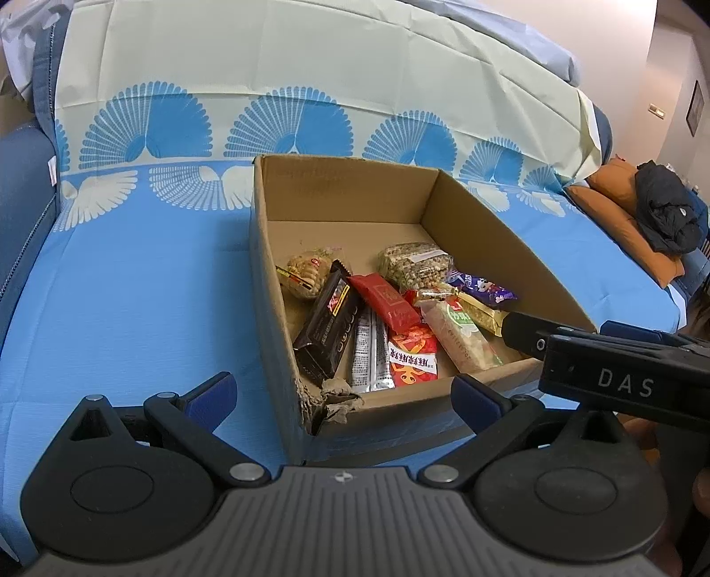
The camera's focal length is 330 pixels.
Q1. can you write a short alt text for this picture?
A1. an open cardboard box of packaged snacks sits on a blue cover in front of a black gripper.

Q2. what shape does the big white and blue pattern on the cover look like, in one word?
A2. fans

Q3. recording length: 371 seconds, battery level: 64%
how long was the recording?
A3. the recording was 371 seconds long.

Q4. Please compute the straight-line distance between the green-labelled pack near x=462, y=333 and the open cardboard box near x=471, y=209. Tell me briefly.
A4. roughly 7.8in

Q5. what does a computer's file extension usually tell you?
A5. the file's type or format

Q6. Between the red packet near x=386, y=302 and the orange cushion near x=621, y=222, which is further from where the shot was taken? Answer in a sentence.
A6. It would be the orange cushion.

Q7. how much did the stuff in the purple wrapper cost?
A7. i can't tell what it cost from a photo.

